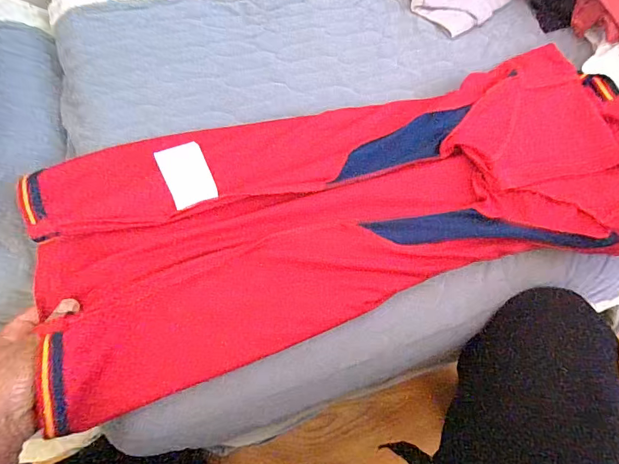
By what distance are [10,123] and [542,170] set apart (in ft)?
1.88

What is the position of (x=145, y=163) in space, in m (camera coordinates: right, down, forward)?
(-0.153, -0.065, 0.396)

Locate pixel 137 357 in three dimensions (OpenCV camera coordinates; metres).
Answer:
(-0.142, 0.105, 0.352)

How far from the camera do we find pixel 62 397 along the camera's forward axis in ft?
1.07

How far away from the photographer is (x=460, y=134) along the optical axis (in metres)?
0.42

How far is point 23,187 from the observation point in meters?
0.39

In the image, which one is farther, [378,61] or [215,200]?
[378,61]

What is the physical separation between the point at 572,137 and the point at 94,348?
1.678ft

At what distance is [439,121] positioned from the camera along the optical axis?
0.42m

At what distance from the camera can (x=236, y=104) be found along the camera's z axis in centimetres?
46.0

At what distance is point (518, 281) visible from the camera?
396 millimetres

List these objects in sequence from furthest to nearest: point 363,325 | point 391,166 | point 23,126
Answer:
point 23,126
point 391,166
point 363,325

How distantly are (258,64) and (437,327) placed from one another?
0.36 metres

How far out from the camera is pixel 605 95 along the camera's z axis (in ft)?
1.45

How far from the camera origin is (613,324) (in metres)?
0.68

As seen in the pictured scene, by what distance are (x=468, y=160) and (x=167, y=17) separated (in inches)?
15.43

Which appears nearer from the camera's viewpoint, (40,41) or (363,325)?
(363,325)

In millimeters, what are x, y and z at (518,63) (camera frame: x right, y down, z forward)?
(253, -204, 457)

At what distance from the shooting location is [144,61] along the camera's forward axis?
1.538ft

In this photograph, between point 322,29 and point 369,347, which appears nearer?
point 369,347

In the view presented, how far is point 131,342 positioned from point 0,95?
334 millimetres

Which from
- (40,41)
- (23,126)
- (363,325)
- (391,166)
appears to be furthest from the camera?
(40,41)

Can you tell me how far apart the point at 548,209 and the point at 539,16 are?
0.33 metres
